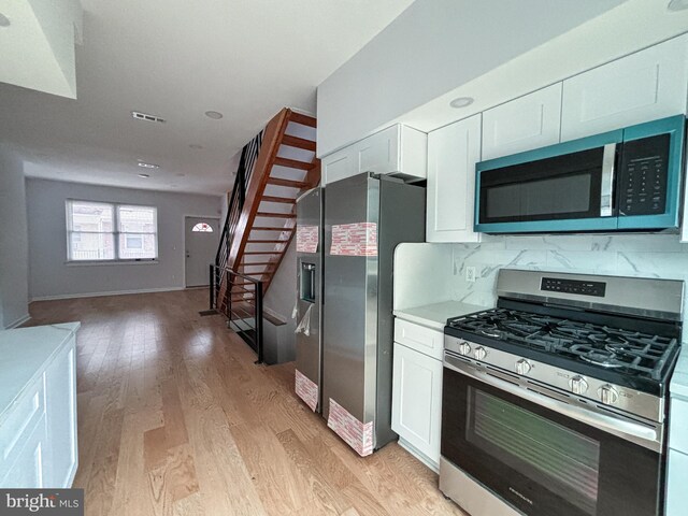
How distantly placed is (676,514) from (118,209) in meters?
9.37

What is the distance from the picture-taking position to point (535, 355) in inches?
44.8

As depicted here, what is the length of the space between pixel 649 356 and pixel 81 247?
30.7ft

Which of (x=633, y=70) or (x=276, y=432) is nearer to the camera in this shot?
(x=633, y=70)

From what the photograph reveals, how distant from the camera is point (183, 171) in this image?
5434mm

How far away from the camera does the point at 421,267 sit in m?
2.00

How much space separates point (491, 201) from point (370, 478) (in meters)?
1.76

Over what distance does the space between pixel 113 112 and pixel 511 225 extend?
3927 mm

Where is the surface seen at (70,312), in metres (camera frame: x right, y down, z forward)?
(-5.26, 1.04, 5.40)

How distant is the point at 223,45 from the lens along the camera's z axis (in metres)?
1.95

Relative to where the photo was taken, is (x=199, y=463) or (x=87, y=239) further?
(x=87, y=239)

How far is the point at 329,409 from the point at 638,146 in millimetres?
2235

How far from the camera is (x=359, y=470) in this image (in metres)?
1.71

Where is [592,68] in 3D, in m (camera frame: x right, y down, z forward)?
(1.11, -0.84, 1.25)

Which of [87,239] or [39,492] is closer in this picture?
[39,492]

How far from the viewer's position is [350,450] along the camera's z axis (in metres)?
1.88

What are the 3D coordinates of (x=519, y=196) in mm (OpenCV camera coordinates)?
(932, -328, 1488)

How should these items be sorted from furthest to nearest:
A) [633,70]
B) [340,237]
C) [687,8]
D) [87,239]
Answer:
[87,239], [340,237], [633,70], [687,8]

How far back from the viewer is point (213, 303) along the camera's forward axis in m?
5.99

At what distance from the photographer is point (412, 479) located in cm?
164

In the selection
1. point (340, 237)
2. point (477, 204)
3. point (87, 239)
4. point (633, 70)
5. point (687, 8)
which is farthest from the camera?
point (87, 239)

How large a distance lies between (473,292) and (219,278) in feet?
16.9

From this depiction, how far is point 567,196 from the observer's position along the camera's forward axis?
1319 mm
